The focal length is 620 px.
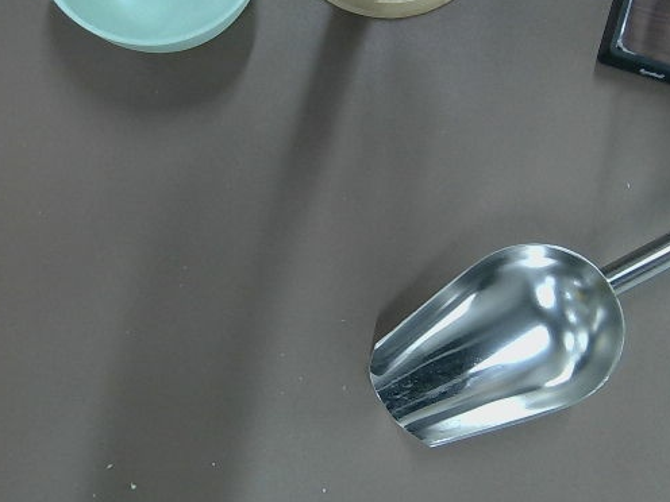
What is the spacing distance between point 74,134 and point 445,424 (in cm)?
29.6

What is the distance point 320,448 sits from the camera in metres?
0.39

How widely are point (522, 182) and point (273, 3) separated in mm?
200

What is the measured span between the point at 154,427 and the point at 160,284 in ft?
0.29

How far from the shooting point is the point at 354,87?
40.6cm

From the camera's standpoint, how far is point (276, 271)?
1.299 ft

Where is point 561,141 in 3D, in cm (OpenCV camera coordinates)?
(14.6, -7.1, 41.0)

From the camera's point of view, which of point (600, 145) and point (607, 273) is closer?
point (607, 273)

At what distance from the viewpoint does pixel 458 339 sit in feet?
1.24

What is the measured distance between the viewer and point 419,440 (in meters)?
0.39

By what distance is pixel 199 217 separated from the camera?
39.6 centimetres

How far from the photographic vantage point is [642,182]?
16.16 inches

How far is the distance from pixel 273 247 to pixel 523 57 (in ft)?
0.67

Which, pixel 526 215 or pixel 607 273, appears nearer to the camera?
pixel 607 273

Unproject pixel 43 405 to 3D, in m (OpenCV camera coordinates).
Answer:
(-0.181, 0.096, 0.384)

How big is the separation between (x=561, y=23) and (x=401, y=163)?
14.2 centimetres

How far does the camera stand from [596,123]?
41.1cm

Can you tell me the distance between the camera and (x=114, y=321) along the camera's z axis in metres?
0.39

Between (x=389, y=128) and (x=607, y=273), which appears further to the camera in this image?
(x=389, y=128)

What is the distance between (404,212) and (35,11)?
274 mm

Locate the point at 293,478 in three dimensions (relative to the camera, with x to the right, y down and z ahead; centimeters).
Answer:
(-2.6, 14.1, 38.9)
